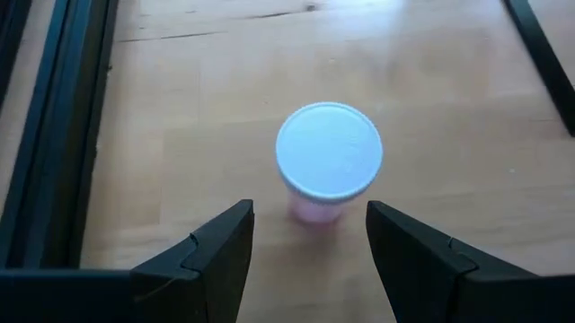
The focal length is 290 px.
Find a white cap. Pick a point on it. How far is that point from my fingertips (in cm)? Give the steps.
Where the fingertips would meet: at (316, 214), depth: about 11.0 cm
White cap: at (328, 143), depth: about 7.2 cm
Forward = object depth - fingertip depth = 7.2 - 11.0 = -3.8 cm
Right of the fingertips: about -0.1 cm
Down from the fingertips: about -2.4 cm
Distance = sqrt(forward^2 + right^2 + down^2) = sqrt((-3.8)^2 + (-0.1)^2 + (-2.4)^2) = 4.5 cm
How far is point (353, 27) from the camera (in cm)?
16.3
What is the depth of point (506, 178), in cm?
13.1
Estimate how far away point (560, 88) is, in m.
0.14
